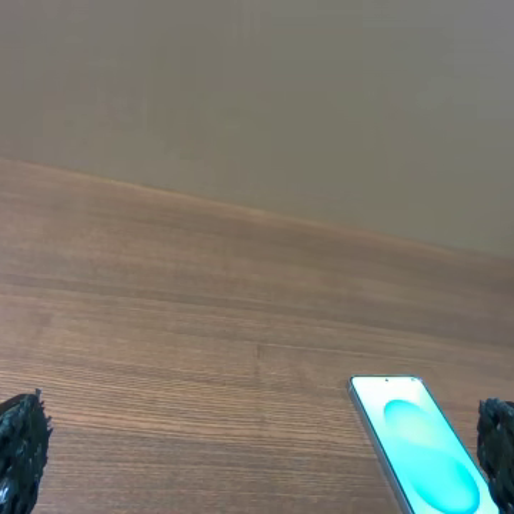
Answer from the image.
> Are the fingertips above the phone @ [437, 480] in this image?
Yes.
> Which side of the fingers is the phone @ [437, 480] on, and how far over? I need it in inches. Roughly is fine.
Close to 4 inches right.
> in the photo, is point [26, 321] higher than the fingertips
Yes.
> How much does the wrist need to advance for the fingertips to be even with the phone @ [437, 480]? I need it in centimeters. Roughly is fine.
14 centimeters along the approach axis.
